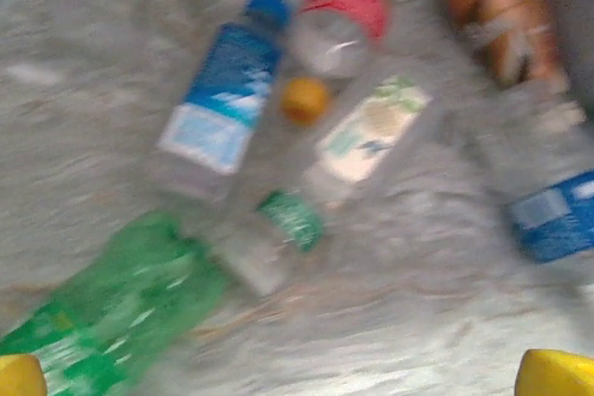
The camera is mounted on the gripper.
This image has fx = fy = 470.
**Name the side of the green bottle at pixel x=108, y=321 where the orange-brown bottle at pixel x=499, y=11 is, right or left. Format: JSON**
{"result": "right"}

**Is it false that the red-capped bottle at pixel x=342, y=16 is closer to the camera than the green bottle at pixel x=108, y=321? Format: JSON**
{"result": "yes"}

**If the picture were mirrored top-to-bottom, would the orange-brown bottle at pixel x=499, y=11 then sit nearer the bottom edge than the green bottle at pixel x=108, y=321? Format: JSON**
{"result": "yes"}

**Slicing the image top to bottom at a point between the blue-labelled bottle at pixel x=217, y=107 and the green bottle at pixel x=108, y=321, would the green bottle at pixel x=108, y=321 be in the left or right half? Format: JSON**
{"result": "left"}

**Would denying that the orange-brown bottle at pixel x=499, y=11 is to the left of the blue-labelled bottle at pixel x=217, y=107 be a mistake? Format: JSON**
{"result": "no"}

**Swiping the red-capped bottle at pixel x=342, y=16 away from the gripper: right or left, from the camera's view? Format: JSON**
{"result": "right"}

